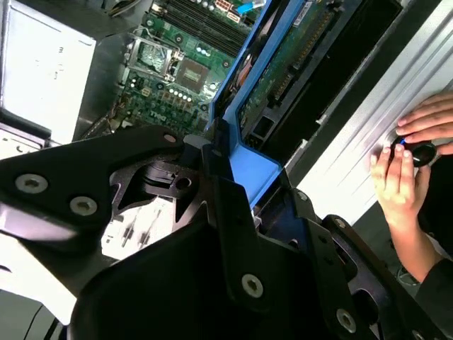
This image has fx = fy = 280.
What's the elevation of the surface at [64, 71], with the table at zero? 15.6 centimeters.
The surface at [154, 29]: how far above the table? 1.5 centimeters.
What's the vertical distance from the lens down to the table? 44.9 centimeters.
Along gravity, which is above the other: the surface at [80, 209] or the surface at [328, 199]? The surface at [80, 209].
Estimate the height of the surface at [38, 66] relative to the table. 15.7 centimeters.
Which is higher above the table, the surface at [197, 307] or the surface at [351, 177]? The surface at [197, 307].
